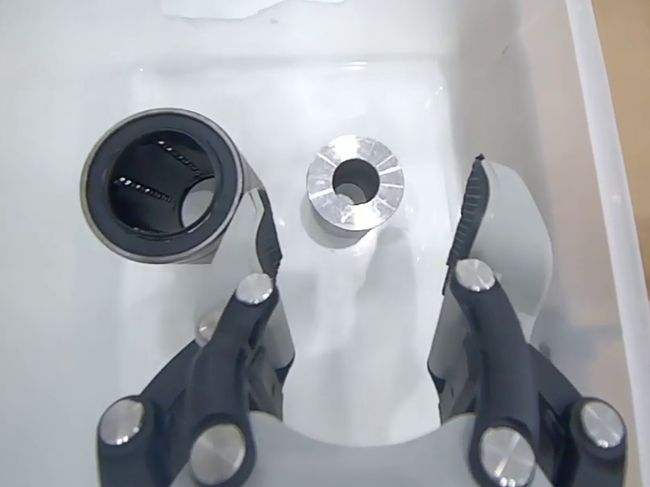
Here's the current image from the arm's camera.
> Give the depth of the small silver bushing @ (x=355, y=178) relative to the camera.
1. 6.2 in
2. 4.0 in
1.
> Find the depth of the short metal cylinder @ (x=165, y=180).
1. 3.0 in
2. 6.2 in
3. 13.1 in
2.
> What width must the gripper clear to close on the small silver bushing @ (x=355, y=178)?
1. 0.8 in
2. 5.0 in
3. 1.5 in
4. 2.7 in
3.
